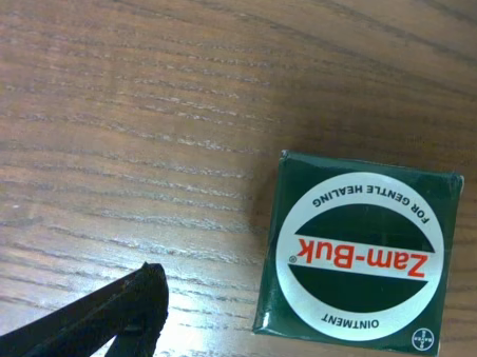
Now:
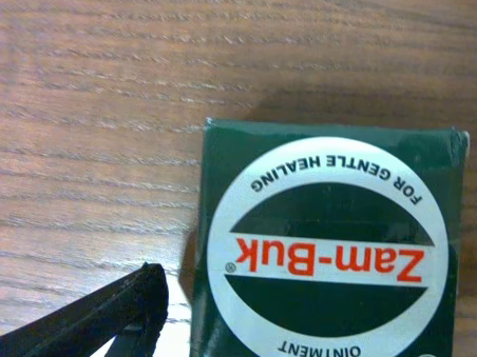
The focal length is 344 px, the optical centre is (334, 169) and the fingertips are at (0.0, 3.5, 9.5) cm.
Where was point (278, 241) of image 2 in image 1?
[328, 243]
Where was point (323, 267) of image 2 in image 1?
[358, 263]
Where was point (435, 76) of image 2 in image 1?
[439, 128]
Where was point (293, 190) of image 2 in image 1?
[342, 207]
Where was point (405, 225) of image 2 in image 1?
[416, 237]
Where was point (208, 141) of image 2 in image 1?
[283, 168]
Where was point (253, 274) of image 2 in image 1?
[309, 264]
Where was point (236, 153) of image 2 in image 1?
[304, 178]
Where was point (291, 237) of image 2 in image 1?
[338, 240]
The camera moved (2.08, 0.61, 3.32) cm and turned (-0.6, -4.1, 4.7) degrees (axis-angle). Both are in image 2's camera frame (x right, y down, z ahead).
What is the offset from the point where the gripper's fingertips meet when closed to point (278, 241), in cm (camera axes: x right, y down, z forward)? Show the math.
In image 1: (328, 243)
Lens distortion: small
Corrected for the turn = (328, 243) rotated by (0.6, 4.1, -4.7) degrees = (359, 239)
Parallax in x = 359 - 278 = 81 px
Pixels from centre = 359 - 334 = 25 px
Depth = (focal length × move right - pixels from centre × move ahead) / parallax = (344 × 2.08 - 25 × 3.32) / 81 = (715.52 - 83) / 81 = 632.52 / 81 = 7.8 cm
Right of the camera = (x - centre x) × depth / focal length = (278 - 334) × 7.8 / 344 = -1.3 cm
Down from the camera = (y - centre y) × depth / focal length = (241 - 169) × 7.8 / 344 = 1.6 cm
From the fingertips = (right, down, depth) - fingertips = (-1.3, 1.6, 7.8) - (0.0, 3.5, 9.5) = (-1.3, -1.9, -1.7) cm
If I closed now, would that point be between the fingertips? no
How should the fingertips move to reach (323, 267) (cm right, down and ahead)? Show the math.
In image 1: (358, 263)
Lens distortion: small
Corrected for the turn = (358, 263) rotated by (0.6, 4.1, -4.7) degrees = (390, 257)
Parallax in x = 390 - 323 = 67 px
Pixels from centre = 390 - 334 = 56 px
Depth = (focal length × move right - pixels from centre × move ahead) / parallax = (344 × 2.08 - 56 × 3.32) / 67 = (715.52 - 185.92) / 67 = 529.6 / 67 = 7.9 cm
Right of the camera = (x - centre x) × depth / focal length = (323 - 334) × 7.9 / 344 = -0.3 cm
Down from the camera = (y - centre y) × depth / focal length = (267 - 169) × 7.9 / 344 = 2.3 cm
From the fingertips = (right, down, depth) - fingertips = (-0.3, 2.3, 7.9) - (0.0, 3.5, 9.5) = (-0.3, -1.2, -1.6) cm
If I closed now, would that point be between the fingertips? maybe
